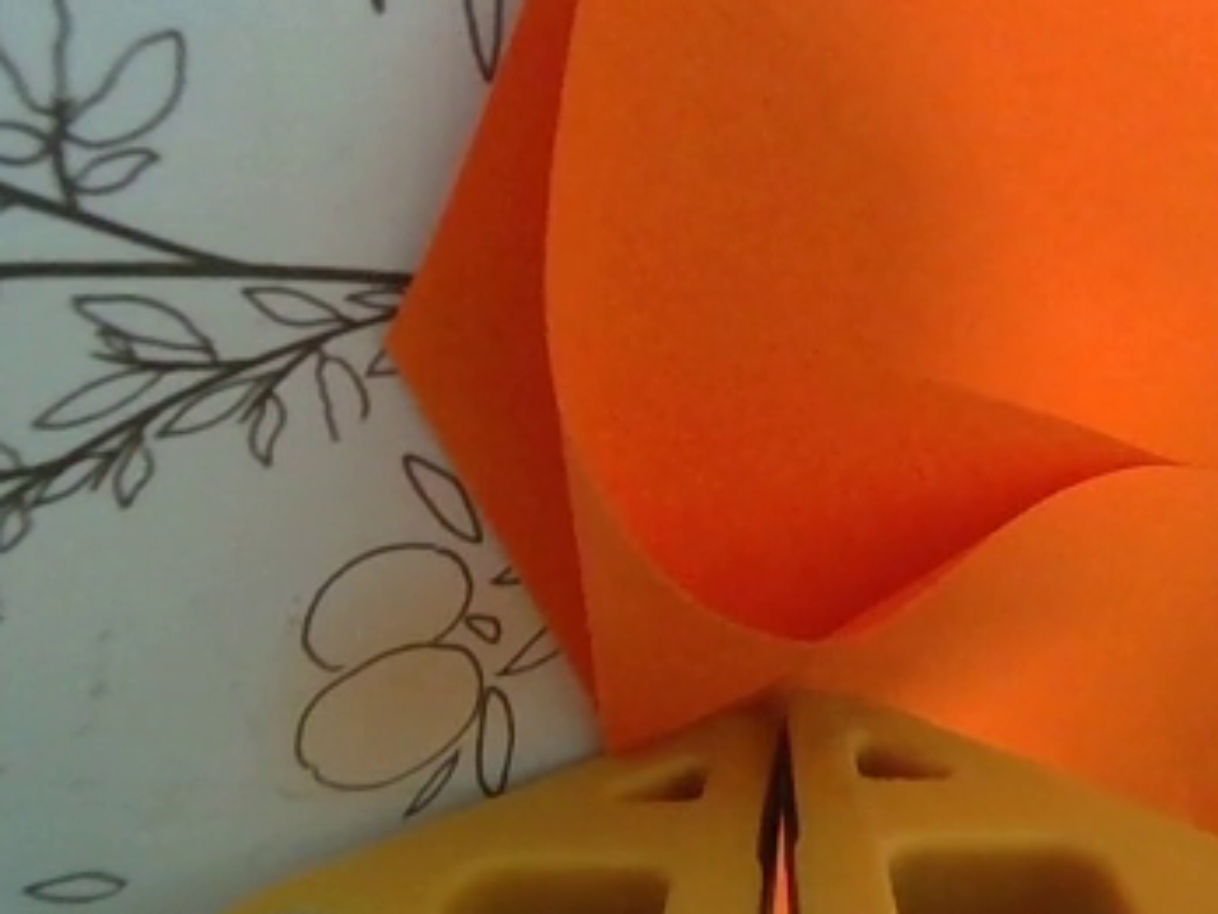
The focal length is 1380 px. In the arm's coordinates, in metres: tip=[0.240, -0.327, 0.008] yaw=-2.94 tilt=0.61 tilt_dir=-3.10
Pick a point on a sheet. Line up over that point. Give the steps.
Sheet: at (1149, 8)
Where the gripper would land: (768, 757)
Error right in the image ~ 0.025 m
Error up in the image ~ 0.049 m
Image right, in the arm's axes = (cos(yaw), sin(yaw)) = (cos(-2.94), sin(-2.94)) = (-0.980, -0.200)
Image up, in the arm's axes = (-sin(yaw), cos(yaw)) = (0.200, -0.980)
Move = error right * image right + error up * image up = 0.025 * (-0.980, -0.200) + 0.049 * (0.200, -0.980) = (-0.015, -0.053) m
New position = tip + move = (0.240, -0.327) + (-0.015, -0.053) = (0.225, -0.380) m
Length of the move = sqrt((-0.015)**2 + (-0.053)**2) = 0.055 m
Already lined up (within 0.02 m)? 0.055 >= 0.02, so no
